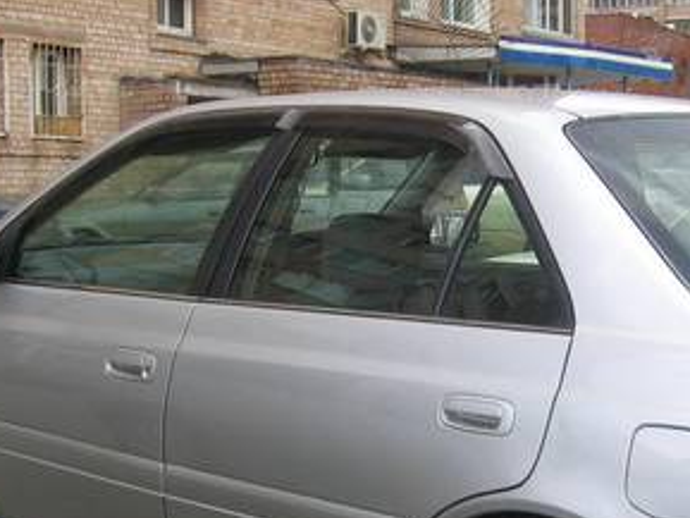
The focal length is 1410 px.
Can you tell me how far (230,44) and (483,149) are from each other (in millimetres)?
22196

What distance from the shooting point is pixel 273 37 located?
2591 centimetres

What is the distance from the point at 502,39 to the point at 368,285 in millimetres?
25203

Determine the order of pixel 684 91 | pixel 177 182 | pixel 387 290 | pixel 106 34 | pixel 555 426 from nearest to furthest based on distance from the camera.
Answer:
1. pixel 555 426
2. pixel 387 290
3. pixel 177 182
4. pixel 106 34
5. pixel 684 91

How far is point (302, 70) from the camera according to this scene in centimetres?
2346

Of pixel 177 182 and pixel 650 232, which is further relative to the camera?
pixel 177 182

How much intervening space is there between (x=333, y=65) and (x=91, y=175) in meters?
19.8

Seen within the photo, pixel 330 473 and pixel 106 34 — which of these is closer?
pixel 330 473

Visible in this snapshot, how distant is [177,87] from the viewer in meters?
22.9

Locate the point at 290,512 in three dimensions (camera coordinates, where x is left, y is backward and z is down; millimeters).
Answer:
(126, -3289, 587)

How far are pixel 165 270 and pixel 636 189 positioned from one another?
142 cm

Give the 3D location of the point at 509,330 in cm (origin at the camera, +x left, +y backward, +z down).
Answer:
(-35, -298, 15)

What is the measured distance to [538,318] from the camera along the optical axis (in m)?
2.96

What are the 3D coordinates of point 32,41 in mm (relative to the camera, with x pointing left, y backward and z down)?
(4641, -21809, -3246)

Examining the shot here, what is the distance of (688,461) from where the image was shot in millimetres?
2548

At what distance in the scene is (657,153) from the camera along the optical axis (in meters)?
3.21

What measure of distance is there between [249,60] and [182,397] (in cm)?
2076

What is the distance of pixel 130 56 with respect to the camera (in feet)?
76.2

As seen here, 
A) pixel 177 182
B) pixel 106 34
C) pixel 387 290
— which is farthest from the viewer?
pixel 106 34

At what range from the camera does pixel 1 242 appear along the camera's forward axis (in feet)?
14.7

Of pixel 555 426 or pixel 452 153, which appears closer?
pixel 555 426

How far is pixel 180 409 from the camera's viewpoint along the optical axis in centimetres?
358

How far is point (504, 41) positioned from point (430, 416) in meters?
25.0
